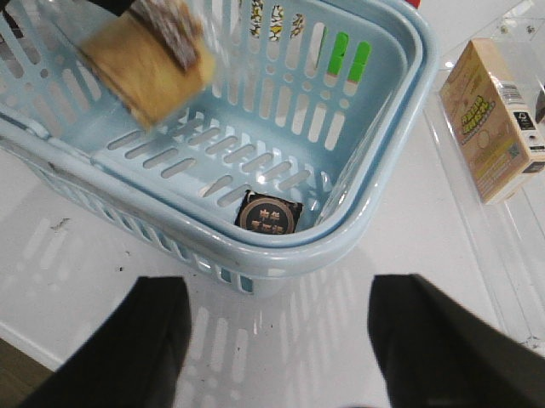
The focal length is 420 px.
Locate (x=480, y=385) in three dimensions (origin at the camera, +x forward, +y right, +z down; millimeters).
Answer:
(70, 35, 32)

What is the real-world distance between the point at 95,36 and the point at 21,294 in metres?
0.23

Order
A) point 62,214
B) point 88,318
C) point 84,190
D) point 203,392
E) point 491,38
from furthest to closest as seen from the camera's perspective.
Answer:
point 491,38, point 62,214, point 88,318, point 203,392, point 84,190

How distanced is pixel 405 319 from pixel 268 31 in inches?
12.40

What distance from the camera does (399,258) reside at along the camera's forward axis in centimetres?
40.7

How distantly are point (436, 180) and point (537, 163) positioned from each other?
101mm

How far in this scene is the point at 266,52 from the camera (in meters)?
0.37

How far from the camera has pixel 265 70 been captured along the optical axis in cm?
38.9

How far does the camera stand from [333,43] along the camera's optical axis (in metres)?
0.33

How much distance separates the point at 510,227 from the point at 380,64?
23.8 cm

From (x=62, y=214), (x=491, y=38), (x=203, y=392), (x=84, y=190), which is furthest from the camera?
(x=491, y=38)

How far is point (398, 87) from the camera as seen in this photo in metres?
0.27

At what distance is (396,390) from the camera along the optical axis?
8.9cm

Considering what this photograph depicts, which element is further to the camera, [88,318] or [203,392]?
[88,318]

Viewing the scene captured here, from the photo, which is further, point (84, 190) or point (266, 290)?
point (266, 290)

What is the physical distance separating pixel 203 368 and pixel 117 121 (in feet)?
0.88

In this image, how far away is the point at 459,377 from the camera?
0.243 feet

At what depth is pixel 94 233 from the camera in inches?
15.60

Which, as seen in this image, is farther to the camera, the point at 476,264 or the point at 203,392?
the point at 476,264

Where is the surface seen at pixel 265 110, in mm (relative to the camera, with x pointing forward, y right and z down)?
(435, -5, -86)

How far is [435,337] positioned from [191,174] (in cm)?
36.5

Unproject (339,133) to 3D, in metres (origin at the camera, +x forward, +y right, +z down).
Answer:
(0.401, 0.066, -0.059)

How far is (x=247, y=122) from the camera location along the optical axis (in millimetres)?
457
